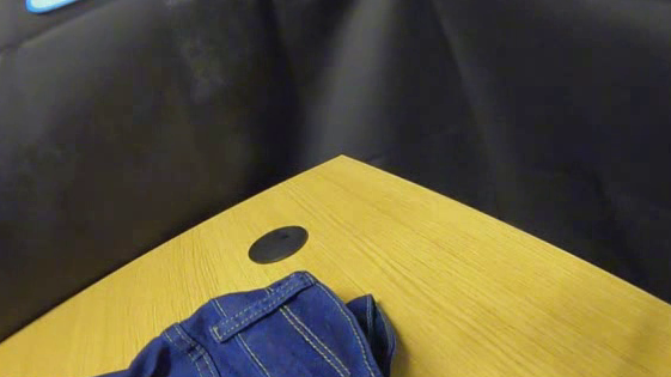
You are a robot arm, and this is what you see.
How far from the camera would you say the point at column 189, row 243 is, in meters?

0.405

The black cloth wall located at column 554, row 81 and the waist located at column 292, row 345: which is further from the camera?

black cloth wall

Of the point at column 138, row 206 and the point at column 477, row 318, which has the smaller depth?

point at column 477, row 318

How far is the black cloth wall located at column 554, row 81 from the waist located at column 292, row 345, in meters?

0.550

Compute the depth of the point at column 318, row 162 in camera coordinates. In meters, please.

0.573

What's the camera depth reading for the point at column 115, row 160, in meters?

0.418

